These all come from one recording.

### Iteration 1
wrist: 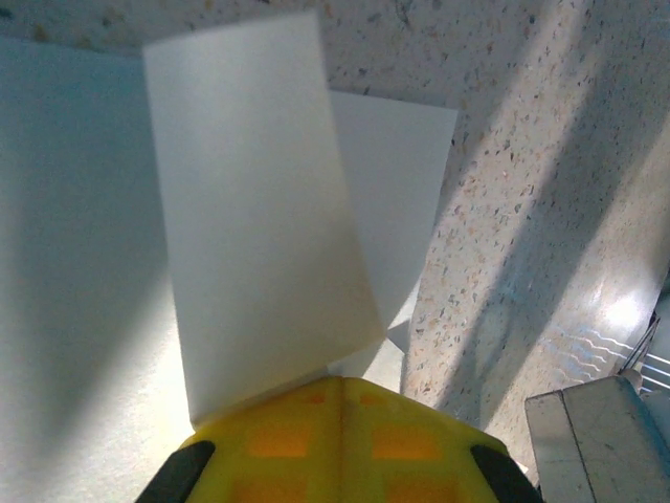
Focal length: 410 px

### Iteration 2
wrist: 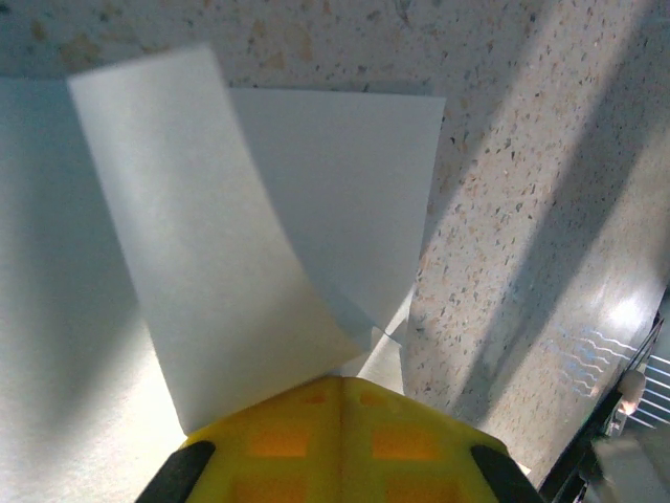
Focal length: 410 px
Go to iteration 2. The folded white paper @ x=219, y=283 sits 0.065 meters from the camera.
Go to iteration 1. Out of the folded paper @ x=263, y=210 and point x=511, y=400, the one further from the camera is point x=511, y=400.
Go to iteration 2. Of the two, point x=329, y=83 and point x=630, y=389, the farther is point x=630, y=389.
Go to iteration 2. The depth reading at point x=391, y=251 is 0.093 meters.
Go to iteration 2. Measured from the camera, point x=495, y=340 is 0.154 meters away.
